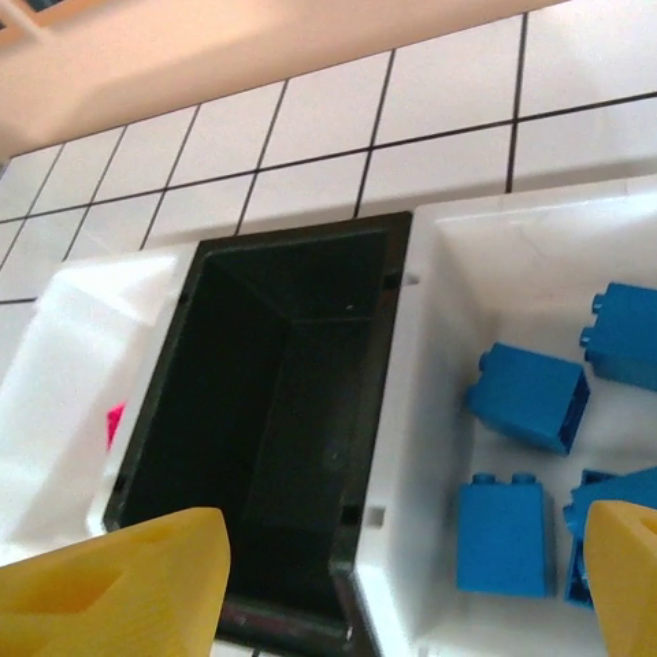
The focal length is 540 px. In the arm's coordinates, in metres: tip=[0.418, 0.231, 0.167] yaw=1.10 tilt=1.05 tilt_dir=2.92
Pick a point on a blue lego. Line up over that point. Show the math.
Blue lego: pixel (645, 341)
Spot straight below the gripper: (538, 592)
Error right in the picture ≈ 0.054 m
Error up in the picture ≈ 0.085 m
Picture right, in the arm's axes = (cos(yaw), sin(yaw)) = (cos(1.10), sin(1.10)) = (0.454, 0.891)
Picture up, in the arm's axes = (-sin(yaw), cos(yaw)) = (-0.891, 0.454)
Move = error right · picture right + error up · picture up = 0.054 · (0.454, 0.891) + 0.085 · (-0.891, 0.454) = (-0.051, 0.087) m
Goal = tip + move = (0.418, 0.231) + (-0.051, 0.087) = (0.367, 0.318) m
Length of the move = √((-0.051)² + 0.087²) = 0.101 m
Lined up to begin with (within 0.02 m)? 0.101 ≥ 0.02, so no
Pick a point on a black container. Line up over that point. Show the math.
Black container: pixel (259, 416)
Spot straight below the gripper: (538, 592)
Error right in the picture ≈ -0.142 m
Error up in the picture ≈ 0.096 m
Picture right, in the arm's axes = (cos(yaw), sin(yaw)) = (cos(1.10), sin(1.10)) = (0.454, 0.891)
Picture up, in the arm's axes = (-sin(yaw), cos(yaw)) = (-0.891, 0.454)
Move = error right · picture right + error up · picture up = -0.142 · (0.454, 0.891) + 0.096 · (-0.891, 0.454) = (-0.150, -0.083) m
Goal = tip + move = (0.418, 0.231) + (-0.150, -0.083) = (0.268, 0.148) m
Length of the move = √((-0.150)² + (-0.083)²) = 0.171 m
Lined up to begin with (within 0.02 m)? 0.171 ≥ 0.02, so no
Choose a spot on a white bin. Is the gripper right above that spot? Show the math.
White bin: pixel (505, 267)
Spot straight below the gripper: (538, 592)
Error right in the picture ≈ 0.009 m (as if seen from straight overhead; perspective puts the point's pixel left of the landing spot)
Error up in the picture ≈ 0.124 m
Picture right, in the arm's axes = (cos(yaw), sin(yaw)) = (cos(1.10), sin(1.10)) = (0.454, 0.891)
Picture up, in the arm's axes = (-sin(yaw), cos(yaw)) = (-0.891, 0.454)
Move = error right · picture right + error up · picture up = 0.009 · (0.454, 0.891) + 0.124 · (-0.891, 0.454) = (-0.106, 0.064) m
Goal = tip + move = (0.418, 0.231) + (-0.106, 0.064) = (0.312, 0.295) m
Length of the move = √((-0.106)² + 0.064²) = 0.124 m
Lined up (within 0.02 m)? 0.124 ≥ 0.02, so no
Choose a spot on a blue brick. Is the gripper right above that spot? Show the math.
Blue brick: pixel (505, 519)
Spot straight below the gripper: (538, 592)
Error right in the picture ≈ -0.008 m
Error up in the picture ≈ 0.024 m
Picture right, in the arm's axes = (cos(yaw), sin(yaw)) = (cos(1.10), sin(1.10)) = (0.454, 0.891)
Picture up, in the arm's axes = (-sin(yaw), cos(yaw)) = (-0.891, 0.454)
Move = error right · picture right + error up · picture up = -0.008 · (0.454, 0.891) + 0.024 · (-0.891, 0.454) = (-0.025, 0.004) m
Goal = tip + move = (0.418, 0.231) + (-0.025, 0.004) = (0.393, 0.235) m
Length of the move = √((-0.025)² + 0.004²) = 0.025 m
Lined up (within 0.02 m)? 0.025 ≥ 0.02, so no
